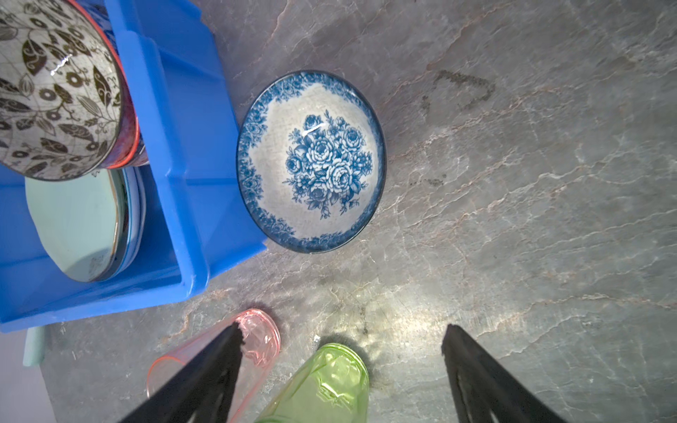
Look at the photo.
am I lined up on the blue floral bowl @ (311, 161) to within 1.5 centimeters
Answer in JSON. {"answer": false}
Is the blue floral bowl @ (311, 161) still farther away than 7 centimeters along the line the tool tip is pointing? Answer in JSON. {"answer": true}
